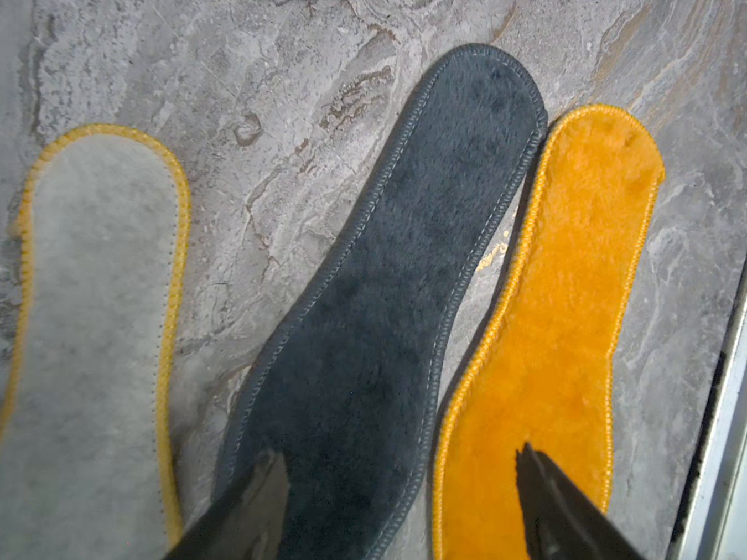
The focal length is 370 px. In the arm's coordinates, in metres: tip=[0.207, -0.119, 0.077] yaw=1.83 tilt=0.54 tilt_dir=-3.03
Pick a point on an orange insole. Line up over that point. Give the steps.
Orange insole: pixel (532, 390)
Going straight down, the gripper lands at: (392, 400)
Error right in the image ≈ 0.063 m
Error up in the image ≈ 0.002 m
Image right, in the arm's axes = (cos(yaw), sin(yaw)) = (cos(1.83), sin(1.83)) = (-0.256, 0.967)
Image up, in the arm's axes = (-sin(yaw), cos(yaw)) = (-0.967, -0.256)
Move = error right * image right + error up * image up = 0.063 * (-0.256, 0.967) + 0.002 * (-0.967, -0.256) = (-0.018, 0.060) m
New position = tip + move = (0.207, -0.119) + (-0.018, 0.060) = (0.189, -0.059) m
Length of the move = sqrt((-0.018)^2 + 0.060^2) = 0.063 m
Lined up before moving (within 0.02 m)? 0.063 >= 0.02, so no
